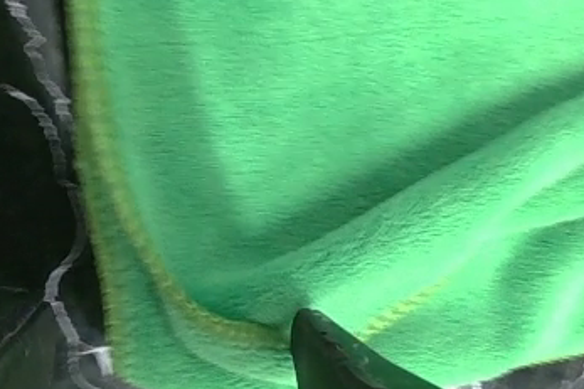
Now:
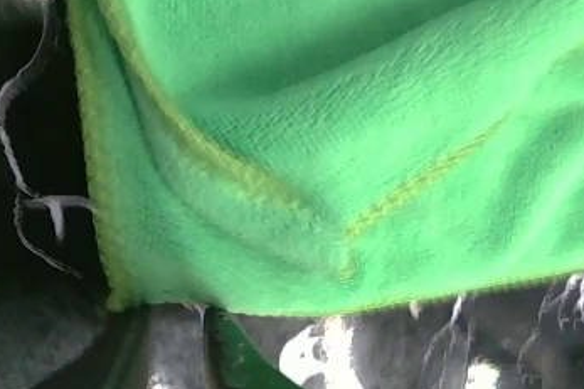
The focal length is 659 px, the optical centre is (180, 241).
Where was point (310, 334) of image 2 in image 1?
out of view
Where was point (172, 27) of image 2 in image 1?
[177, 221]
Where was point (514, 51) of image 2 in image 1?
[459, 213]
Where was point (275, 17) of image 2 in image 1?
[259, 202]
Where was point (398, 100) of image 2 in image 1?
[362, 263]
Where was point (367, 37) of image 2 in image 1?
[340, 205]
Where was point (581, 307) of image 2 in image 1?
out of view
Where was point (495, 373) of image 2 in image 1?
out of view
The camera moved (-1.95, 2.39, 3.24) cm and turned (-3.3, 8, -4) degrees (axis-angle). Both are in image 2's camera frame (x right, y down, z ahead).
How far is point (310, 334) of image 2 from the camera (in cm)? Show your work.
Same point in image 1: out of view, so can't triangulate
Depth ≈ 17.3 cm
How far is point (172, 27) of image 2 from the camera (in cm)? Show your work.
Same point in image 1: (177, 221)
Lens distortion: small
Without the rotation = (177, 221) rotated by (3.3, -8, 4) degrees = (87, 179)
Shift in y = 179 - 27 = 152 px
Pixels from centre = 179 - 241 = -62 px
Depth = (focal length * move down - pixels from centre * move ahead) / shift = (659 * 2.39 - (-62) * 3.24) / 152 = (1575.01 - (-200.88)) / 152 = 1775.89 / 152 = 11.7 cm
